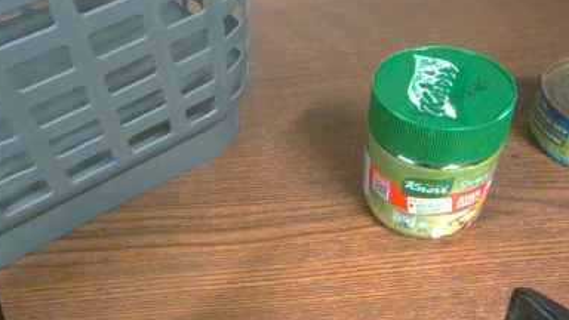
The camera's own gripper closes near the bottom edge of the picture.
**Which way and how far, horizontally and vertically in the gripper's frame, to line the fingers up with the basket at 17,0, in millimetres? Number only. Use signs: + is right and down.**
(-96, -42)

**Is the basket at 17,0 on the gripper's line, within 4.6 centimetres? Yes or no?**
No.

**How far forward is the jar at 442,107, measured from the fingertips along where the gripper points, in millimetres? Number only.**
133

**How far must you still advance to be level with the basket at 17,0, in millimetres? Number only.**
121

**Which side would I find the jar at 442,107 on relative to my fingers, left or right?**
right

